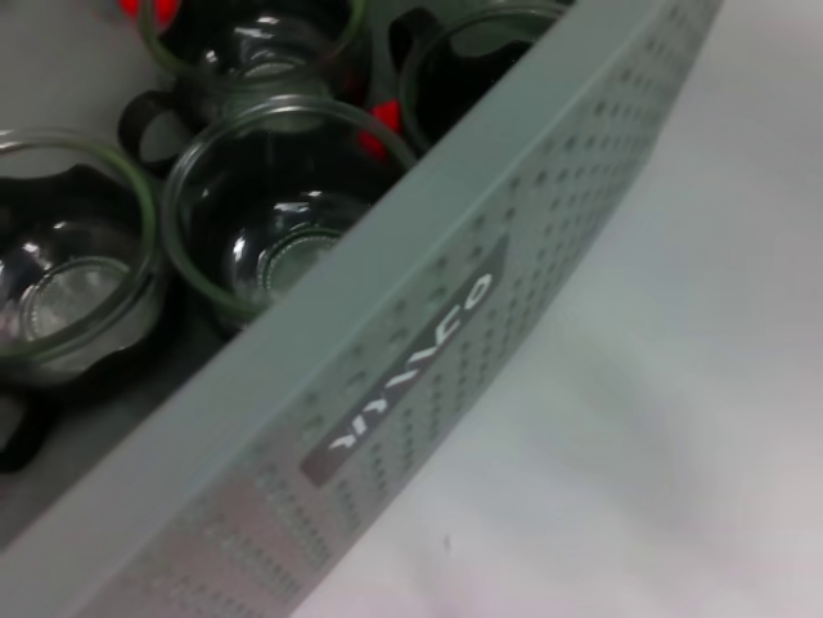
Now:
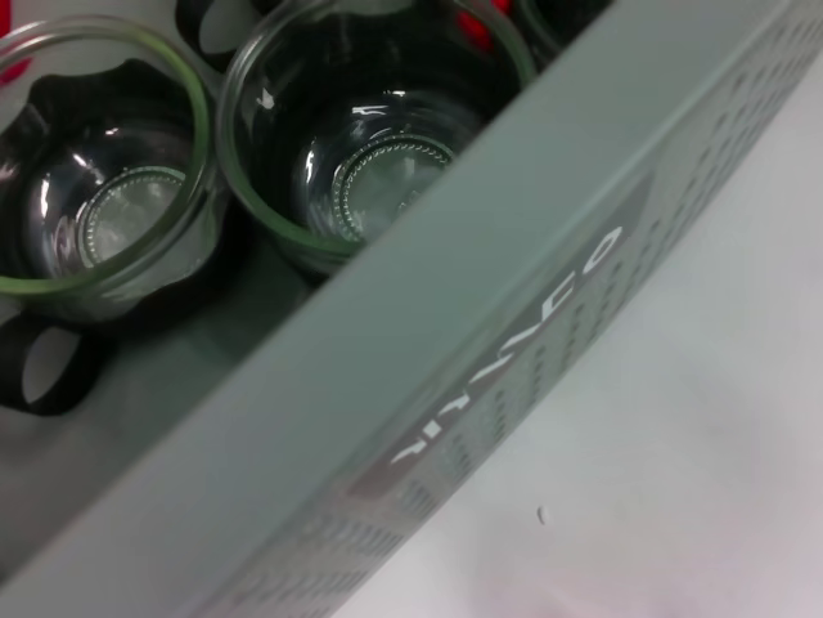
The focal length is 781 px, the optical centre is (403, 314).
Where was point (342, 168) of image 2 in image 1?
[265, 255]
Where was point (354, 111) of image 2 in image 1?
[275, 207]
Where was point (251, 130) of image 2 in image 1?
[188, 223]
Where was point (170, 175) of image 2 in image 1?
[109, 265]
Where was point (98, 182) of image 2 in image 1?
[45, 268]
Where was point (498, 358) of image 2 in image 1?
[406, 370]
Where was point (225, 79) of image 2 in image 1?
[169, 179]
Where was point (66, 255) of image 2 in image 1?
[12, 332]
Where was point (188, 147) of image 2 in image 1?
[133, 237]
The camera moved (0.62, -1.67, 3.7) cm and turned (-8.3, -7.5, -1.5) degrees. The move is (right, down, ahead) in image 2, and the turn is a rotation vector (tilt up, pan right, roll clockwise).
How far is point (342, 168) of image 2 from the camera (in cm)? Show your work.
Same point in image 1: (265, 255)
Lens distortion: small
Corrected for the turn = (265, 255) rotated by (8.3, 7.5, 1.5) degrees = (370, 138)
Shift in y = 138 − 168 = -30 px
Pixels from centre = 138 − 314 = -176 px
Depth = (focal length × move down − pixels from centre × move ahead) ÷ shift = (781 × (-1.67) − (-176) × 3.7) ÷ (-30) = (-1304.27 − (-651.2)) ÷ (-30) = -653.07 ÷ (-30) = 21.8 cm
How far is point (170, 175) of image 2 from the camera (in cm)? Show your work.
Same point in image 1: (109, 265)
Lens distortion: small
Corrected for the turn = (109, 265) rotated by (8.3, 7.5, 1.5) degrees = (219, 147)
Shift in x = 219 − 170 = 49 px
Pixels from centre = 219 − 403 = -184 px
Depth = (focal length × move right − pixels from centre × move ahead) ÷ shift = (781 × 0.62 − (-184) × 3.7) ÷ 49 = (484.22 − (-680.8)) ÷ 49 = 1165.02 ÷ 49 = 23.8 cm
